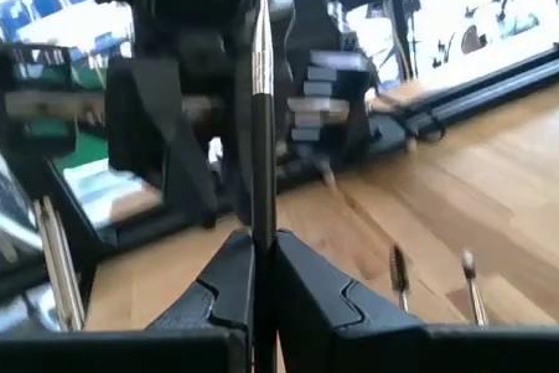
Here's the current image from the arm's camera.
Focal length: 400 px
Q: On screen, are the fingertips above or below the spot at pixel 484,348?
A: above
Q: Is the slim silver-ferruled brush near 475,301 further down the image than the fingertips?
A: yes
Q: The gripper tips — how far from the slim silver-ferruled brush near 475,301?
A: ~0.253 m
